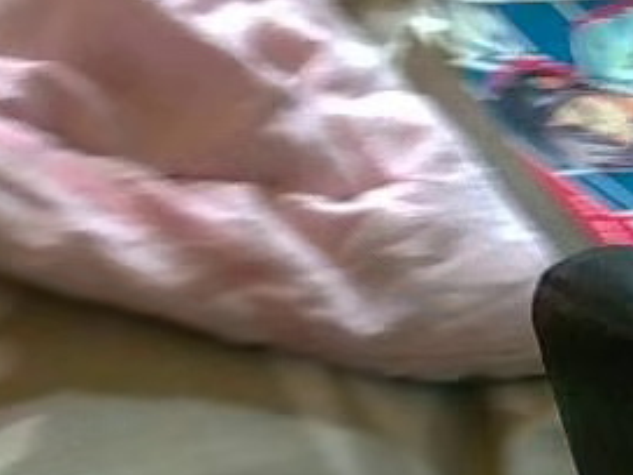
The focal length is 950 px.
### Tell me the distance between the camera and pixel [98, 378].
20.8 cm, roughly.

### Tell me the distance between the camera and pixel [178, 341].
21.8 cm, roughly.

### Tell me the distance between the camera and pixel [82, 289].
20.6 cm, roughly.

